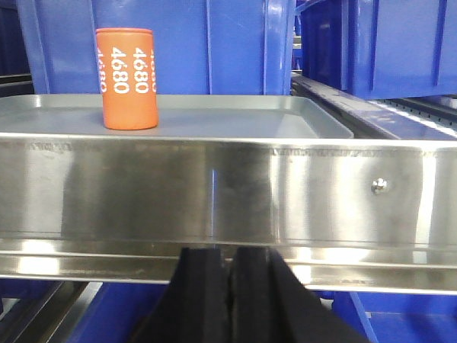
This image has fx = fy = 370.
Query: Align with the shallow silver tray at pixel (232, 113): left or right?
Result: right
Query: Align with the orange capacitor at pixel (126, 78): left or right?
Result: left
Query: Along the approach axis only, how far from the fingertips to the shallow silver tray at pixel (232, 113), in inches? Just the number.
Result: 12.2
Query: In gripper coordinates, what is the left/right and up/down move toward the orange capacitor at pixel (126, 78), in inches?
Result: 3.1 left, then 1.2 up
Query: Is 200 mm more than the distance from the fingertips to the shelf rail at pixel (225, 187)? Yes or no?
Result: Yes.
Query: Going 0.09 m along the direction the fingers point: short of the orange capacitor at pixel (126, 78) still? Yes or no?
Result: Yes.
